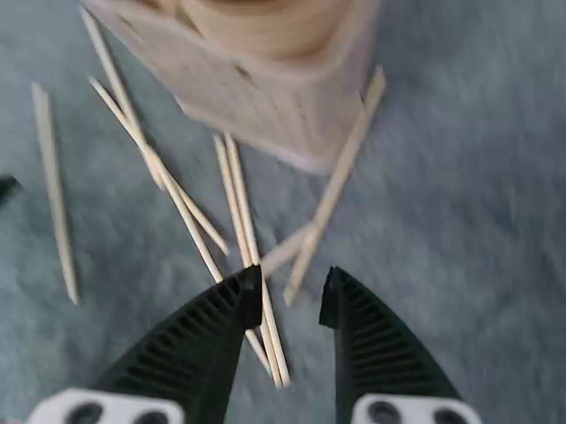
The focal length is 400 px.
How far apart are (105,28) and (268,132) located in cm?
20.3

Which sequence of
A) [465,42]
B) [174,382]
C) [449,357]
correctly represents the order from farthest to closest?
[465,42] → [449,357] → [174,382]

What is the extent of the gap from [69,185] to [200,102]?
5.44 inches

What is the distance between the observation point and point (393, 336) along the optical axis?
3.77 inches

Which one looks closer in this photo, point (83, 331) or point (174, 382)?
point (174, 382)

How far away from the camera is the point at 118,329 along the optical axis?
30.0 centimetres

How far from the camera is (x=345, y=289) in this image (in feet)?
0.380

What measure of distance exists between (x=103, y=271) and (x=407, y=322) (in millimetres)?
229

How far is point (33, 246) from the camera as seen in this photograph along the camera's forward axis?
0.319 meters

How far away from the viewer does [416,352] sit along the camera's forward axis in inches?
3.58

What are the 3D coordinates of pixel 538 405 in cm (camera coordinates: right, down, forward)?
(16.0, 12.6, 25.9)

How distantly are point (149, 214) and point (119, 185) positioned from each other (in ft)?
0.116

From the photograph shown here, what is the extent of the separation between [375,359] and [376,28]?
11.69 inches

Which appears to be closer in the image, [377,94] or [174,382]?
[174,382]

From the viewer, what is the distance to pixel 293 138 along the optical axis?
24.3cm

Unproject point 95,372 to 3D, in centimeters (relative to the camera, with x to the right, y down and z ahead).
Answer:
(-14.7, 11.9, 29.7)

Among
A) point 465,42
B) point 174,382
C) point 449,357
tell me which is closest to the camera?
point 174,382

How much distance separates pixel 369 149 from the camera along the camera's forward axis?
301 millimetres

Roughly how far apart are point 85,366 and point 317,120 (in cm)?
25.1

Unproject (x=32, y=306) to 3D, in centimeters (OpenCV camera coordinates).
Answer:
(-20.3, 7.3, 31.1)

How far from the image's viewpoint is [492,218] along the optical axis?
0.921 feet

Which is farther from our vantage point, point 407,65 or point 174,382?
point 407,65

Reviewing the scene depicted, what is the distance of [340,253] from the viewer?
11.42 inches
